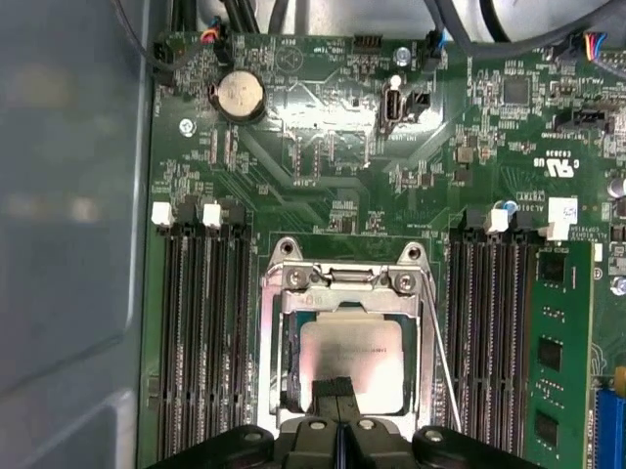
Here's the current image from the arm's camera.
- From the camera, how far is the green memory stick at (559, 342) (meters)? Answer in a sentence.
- The range from the camera to the green memory stick at (559, 342) is 0.148 m.
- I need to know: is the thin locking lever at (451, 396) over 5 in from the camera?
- Yes.
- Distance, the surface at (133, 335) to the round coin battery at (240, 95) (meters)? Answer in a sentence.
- Measured in 3D, the distance from the surface at (133, 335) to the round coin battery at (240, 95) is 0.113 m.
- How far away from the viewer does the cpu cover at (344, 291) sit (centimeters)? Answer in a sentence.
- In this image, the depth of the cpu cover at (344, 291) is roughly 16.4 cm.
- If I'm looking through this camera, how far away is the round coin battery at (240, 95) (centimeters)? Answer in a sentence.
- The round coin battery at (240, 95) lies at roughly 16.7 cm from the camera.
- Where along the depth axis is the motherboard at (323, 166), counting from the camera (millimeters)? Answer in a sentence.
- The camera sees the motherboard at (323, 166) at a depth of 172 mm.
